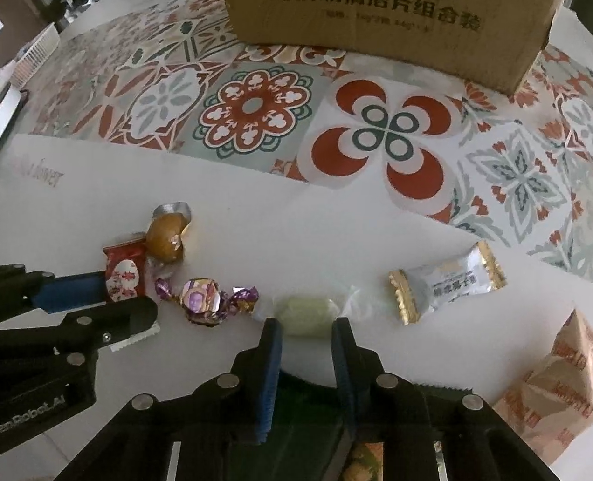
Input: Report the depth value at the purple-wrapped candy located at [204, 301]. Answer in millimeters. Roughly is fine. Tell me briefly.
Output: Looks like 126 mm.
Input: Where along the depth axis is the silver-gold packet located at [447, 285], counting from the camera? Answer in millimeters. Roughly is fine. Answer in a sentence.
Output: The silver-gold packet located at [447, 285] sits about 117 mm away.
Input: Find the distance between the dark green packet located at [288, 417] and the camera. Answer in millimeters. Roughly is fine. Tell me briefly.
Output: 110 mm.
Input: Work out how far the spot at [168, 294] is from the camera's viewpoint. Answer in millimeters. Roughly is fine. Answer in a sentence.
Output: It's roughly 139 mm from the lens.
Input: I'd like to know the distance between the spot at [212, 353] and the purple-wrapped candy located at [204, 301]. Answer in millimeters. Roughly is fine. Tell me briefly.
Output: 28 mm
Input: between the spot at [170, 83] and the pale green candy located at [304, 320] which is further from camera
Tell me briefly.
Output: the spot at [170, 83]
